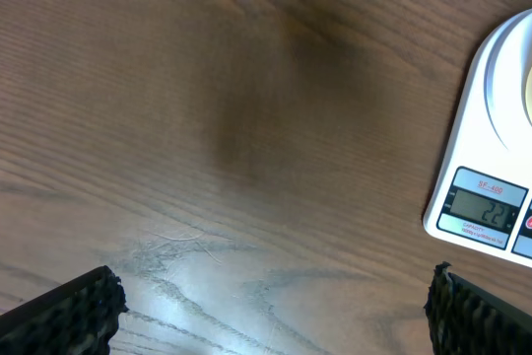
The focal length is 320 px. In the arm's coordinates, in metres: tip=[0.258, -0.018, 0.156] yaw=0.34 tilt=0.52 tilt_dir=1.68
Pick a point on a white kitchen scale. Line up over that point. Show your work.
White kitchen scale: pixel (509, 205)
Spot straight below the gripper: (249, 228)
Offset right in the image ≈ 0.216 m
Offset up in the image ≈ 0.021 m
Image right, in the arm's axes = (cos(yaw), sin(yaw)) = (cos(0.34), sin(0.34)) = (0.943, 0.333)
Image up, in the arm's axes = (-sin(yaw), cos(yaw)) = (-0.333, 0.943)
Move = offset right × image right + offset up × image up = 0.216 × (0.943, 0.333) + 0.021 × (-0.333, 0.943) = (0.197, 0.092) m
Target = tip + move = (0.258, -0.018) + (0.197, 0.092) = (0.455, 0.074) m
Distance to move = √(0.197² + 0.092²) = 0.217 m
Lined up already (within 0.02 m)? 0.217 ≥ 0.02, so no
